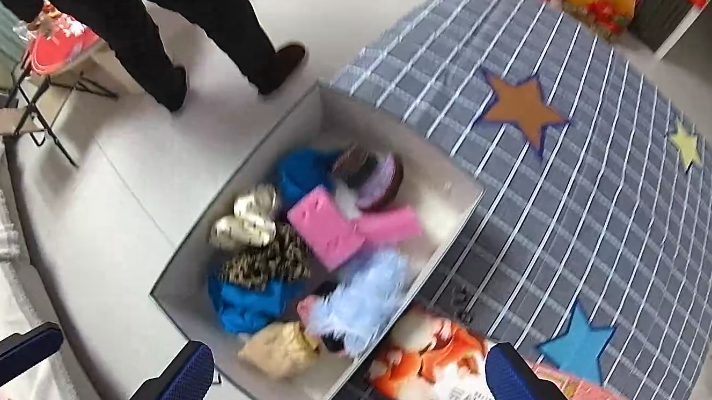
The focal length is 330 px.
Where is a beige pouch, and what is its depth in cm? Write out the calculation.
Location: (281, 351)
Edges: (259, 331), (304, 370)
Apparent size = sqrt((304 - 259)^2 + (370 - 331)^2) = 60 px
Real size ≈ 6.0 cm
Depth = focal length * real size / apparent size = 330 * 6.0 / 60 = 33.0 cm
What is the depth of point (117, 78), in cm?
100.3
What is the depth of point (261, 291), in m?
0.318
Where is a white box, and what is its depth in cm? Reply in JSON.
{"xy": [325, 119], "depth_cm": 37.6}
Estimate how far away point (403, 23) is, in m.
0.418
